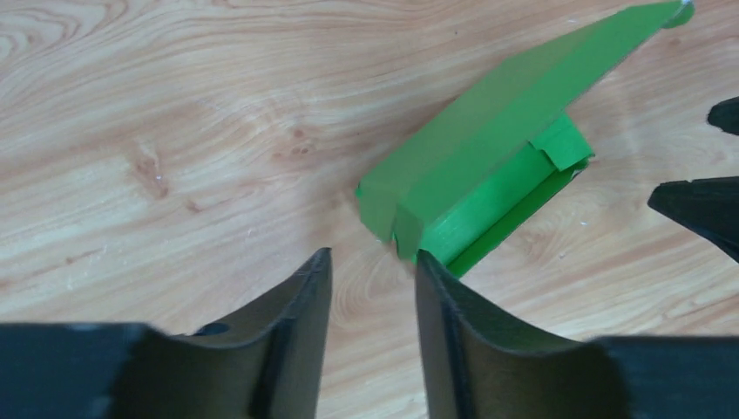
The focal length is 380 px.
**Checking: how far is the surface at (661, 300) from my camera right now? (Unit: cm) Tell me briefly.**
Roughly 27.2 cm from the viewpoint.

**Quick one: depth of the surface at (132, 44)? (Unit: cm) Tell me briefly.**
Approximately 22.1 cm.

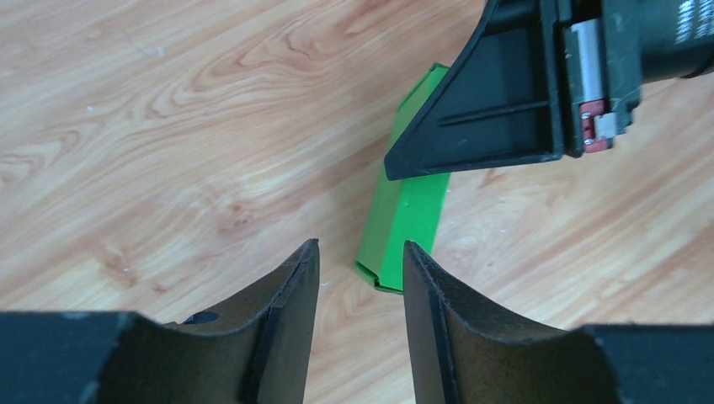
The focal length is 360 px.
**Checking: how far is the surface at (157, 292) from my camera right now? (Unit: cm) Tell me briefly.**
Roughly 25.6 cm from the viewpoint.

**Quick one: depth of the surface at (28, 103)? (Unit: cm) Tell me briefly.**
Approximately 25.6 cm.

